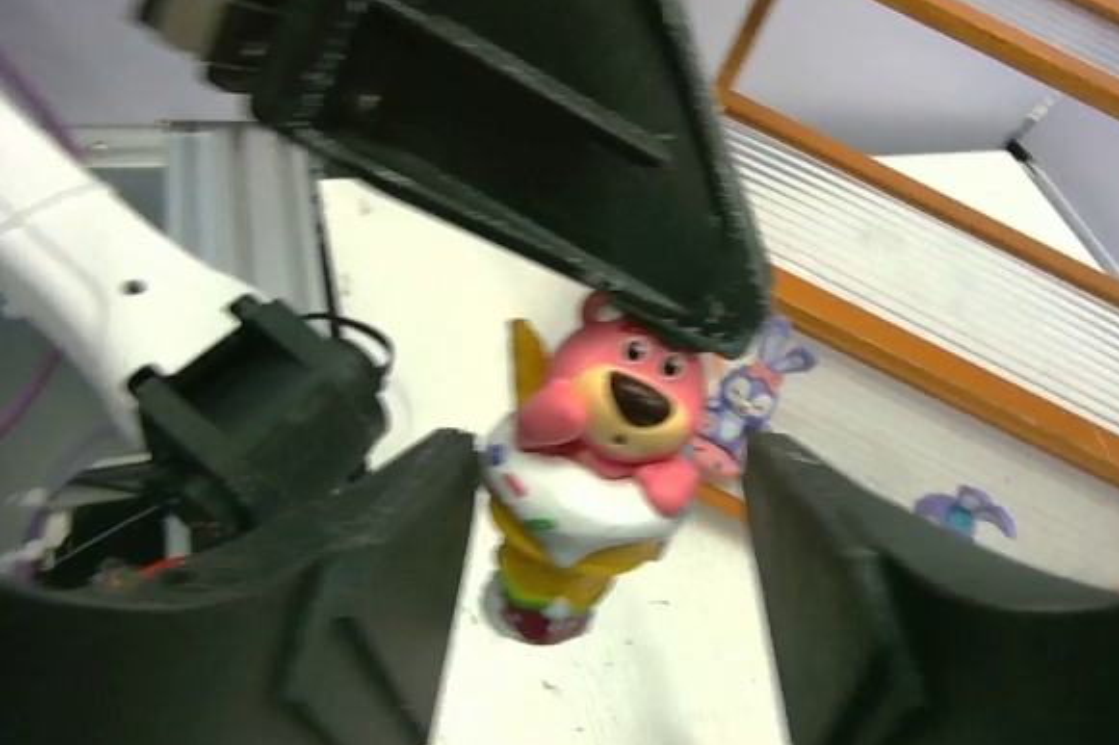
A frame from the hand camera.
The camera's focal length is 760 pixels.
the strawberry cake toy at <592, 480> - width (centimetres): 3.6
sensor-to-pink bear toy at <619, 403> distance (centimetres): 12.7
